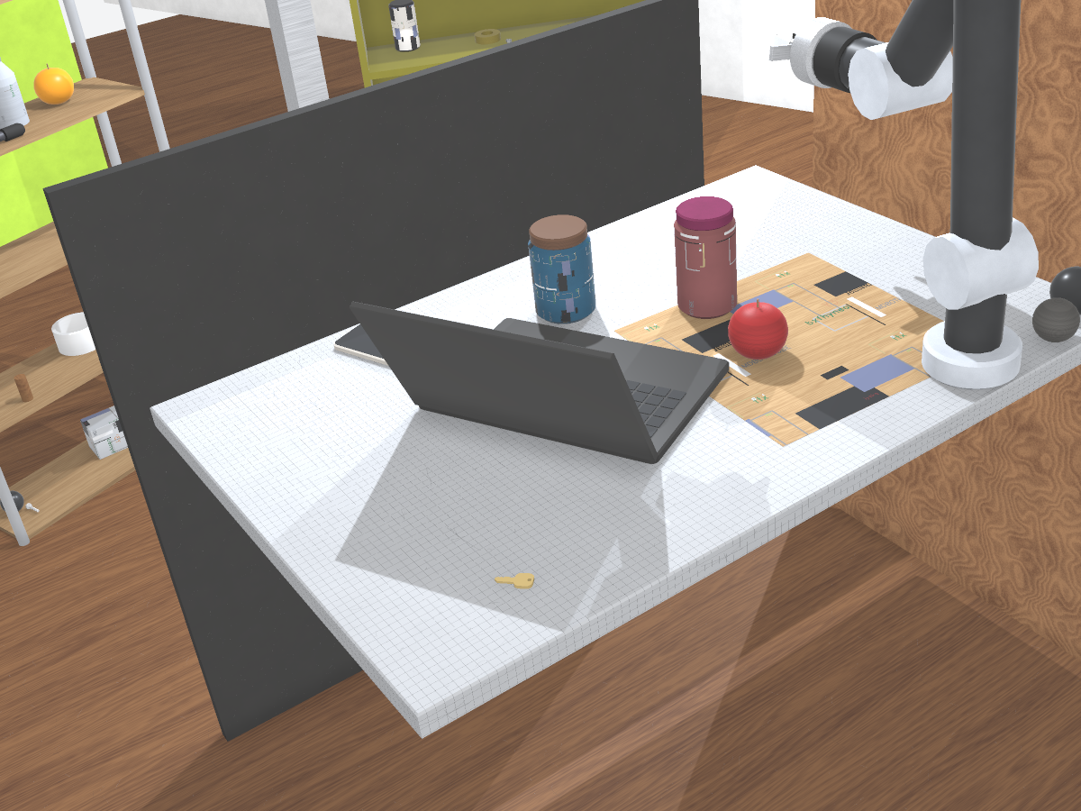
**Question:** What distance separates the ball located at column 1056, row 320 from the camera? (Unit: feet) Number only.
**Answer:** 4.8

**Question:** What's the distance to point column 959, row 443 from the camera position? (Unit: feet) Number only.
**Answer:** 6.7

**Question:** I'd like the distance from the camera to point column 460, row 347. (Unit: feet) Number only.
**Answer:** 4.3

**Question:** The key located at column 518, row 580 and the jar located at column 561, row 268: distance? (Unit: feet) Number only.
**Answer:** 1.6

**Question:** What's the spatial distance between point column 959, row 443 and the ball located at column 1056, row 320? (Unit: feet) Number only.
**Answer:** 2.0

